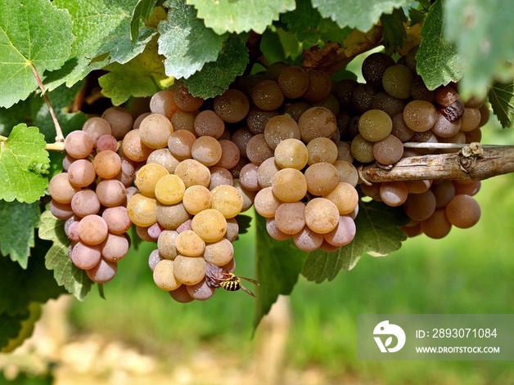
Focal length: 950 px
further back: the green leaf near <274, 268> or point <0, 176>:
the green leaf near <274, 268>
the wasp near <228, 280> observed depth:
370 millimetres
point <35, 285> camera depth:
513 millimetres
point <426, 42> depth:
364 millimetres
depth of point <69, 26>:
391 millimetres
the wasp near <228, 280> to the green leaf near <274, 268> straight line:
125 millimetres
